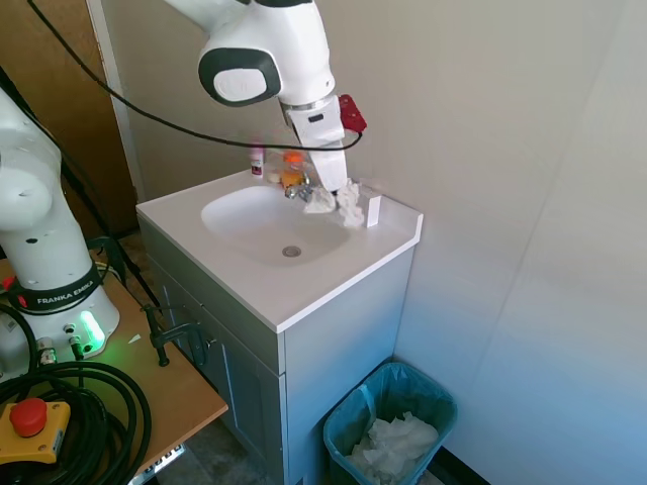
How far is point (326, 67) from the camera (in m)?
0.554
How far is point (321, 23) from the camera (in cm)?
51.9
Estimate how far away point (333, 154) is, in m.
0.583
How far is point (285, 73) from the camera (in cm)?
53.7
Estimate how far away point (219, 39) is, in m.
0.517
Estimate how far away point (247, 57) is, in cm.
50.9
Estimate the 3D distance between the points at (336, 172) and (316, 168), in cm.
3.1
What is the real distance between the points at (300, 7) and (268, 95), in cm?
11.6
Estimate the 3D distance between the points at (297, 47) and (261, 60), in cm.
4.9
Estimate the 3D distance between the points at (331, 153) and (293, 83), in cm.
10.8
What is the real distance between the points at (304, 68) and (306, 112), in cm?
6.4
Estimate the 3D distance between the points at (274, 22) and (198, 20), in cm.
16.8
